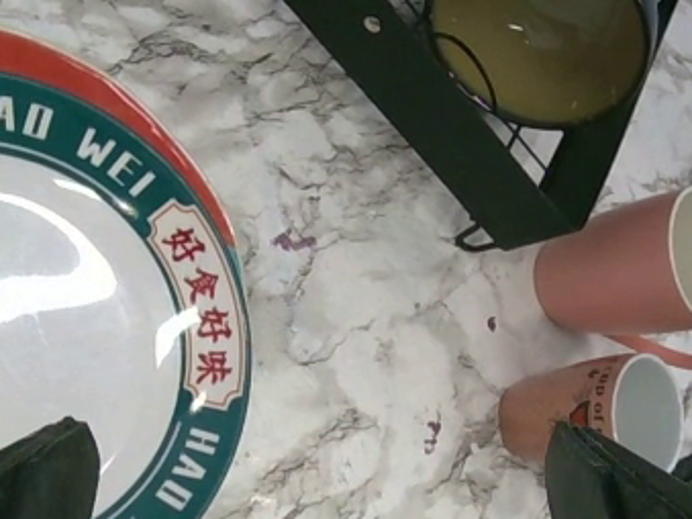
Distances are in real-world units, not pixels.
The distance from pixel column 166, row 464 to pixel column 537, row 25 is 31 cm.
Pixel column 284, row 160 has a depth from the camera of 41 cm.
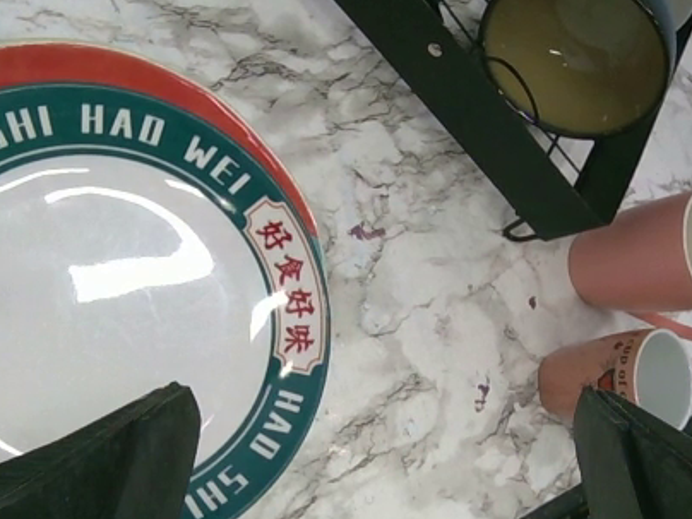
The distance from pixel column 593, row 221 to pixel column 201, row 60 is 24 cm.
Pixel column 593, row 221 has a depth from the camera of 41 cm.
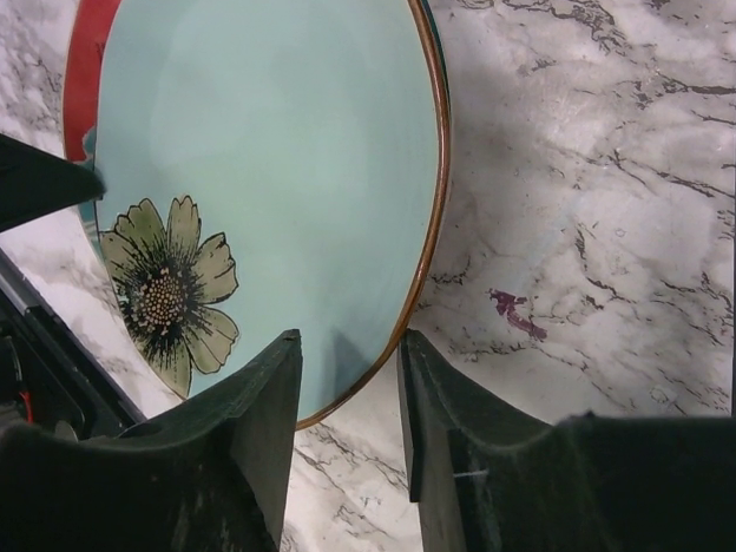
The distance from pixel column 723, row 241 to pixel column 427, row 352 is 10 cm.
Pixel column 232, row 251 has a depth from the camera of 20 cm.
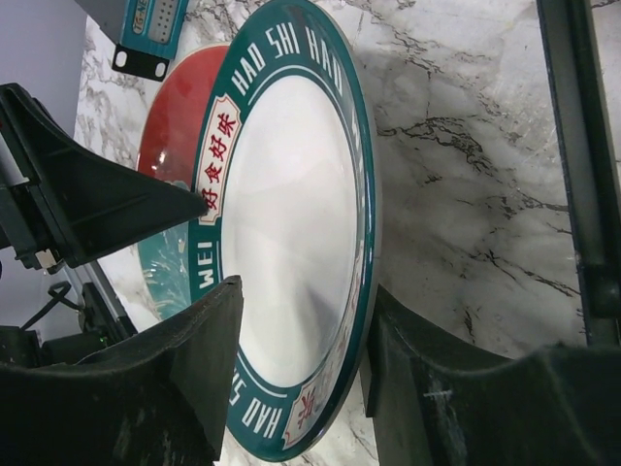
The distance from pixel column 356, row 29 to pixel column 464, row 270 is 13 cm.
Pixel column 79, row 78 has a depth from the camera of 52 cm.
